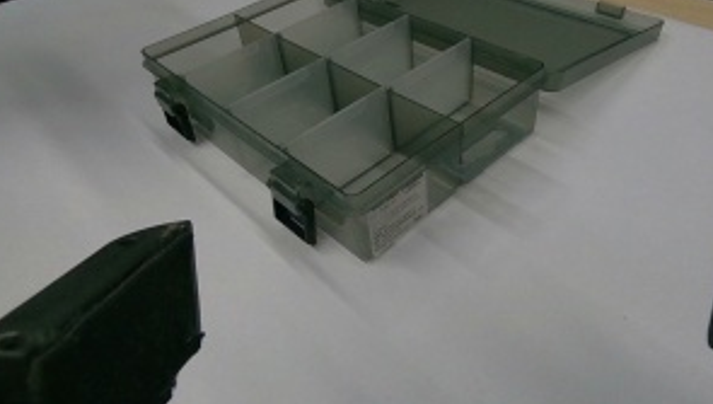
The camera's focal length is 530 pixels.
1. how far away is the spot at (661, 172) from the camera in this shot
9.6 inches
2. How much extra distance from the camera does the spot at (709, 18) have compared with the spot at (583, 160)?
4.8 inches
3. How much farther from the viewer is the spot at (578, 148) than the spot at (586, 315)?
2.7 inches
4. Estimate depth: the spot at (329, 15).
13.2 inches
